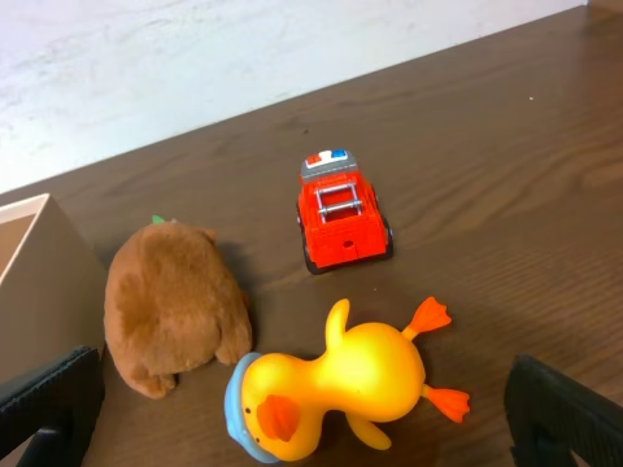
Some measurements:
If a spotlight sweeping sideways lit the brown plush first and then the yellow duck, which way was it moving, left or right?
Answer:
right
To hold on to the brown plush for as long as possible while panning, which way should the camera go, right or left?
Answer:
left
